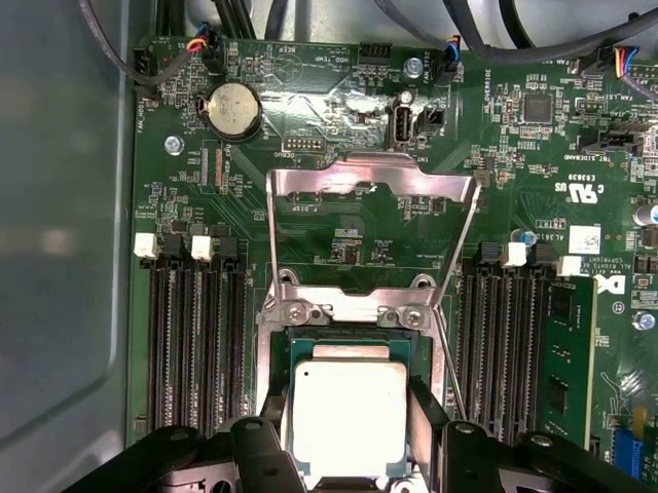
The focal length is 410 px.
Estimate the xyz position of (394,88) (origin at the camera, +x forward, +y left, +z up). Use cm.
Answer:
(16.4, -2.7, 6.7)

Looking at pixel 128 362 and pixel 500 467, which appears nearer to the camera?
pixel 500 467

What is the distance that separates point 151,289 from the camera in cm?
16.1

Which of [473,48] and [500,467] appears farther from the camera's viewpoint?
[473,48]

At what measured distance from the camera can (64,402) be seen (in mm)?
127

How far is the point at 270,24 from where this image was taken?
17.6 cm

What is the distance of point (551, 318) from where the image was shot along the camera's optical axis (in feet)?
0.517

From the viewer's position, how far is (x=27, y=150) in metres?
0.107

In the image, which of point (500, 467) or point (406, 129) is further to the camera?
point (406, 129)

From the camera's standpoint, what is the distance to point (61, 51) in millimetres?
118

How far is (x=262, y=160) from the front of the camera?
16.4 centimetres

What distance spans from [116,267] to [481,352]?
0.148 metres

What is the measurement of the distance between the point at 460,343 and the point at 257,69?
0.138m

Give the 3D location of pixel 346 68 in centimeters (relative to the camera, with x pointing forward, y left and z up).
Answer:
(16.4, -0.8, 7.5)

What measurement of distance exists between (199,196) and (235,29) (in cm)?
7.4

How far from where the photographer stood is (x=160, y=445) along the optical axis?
9.5cm

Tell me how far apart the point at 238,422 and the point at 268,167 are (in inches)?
3.72

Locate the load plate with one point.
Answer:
(370, 180)

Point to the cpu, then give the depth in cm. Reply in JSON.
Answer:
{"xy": [349, 412], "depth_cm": 15.1}
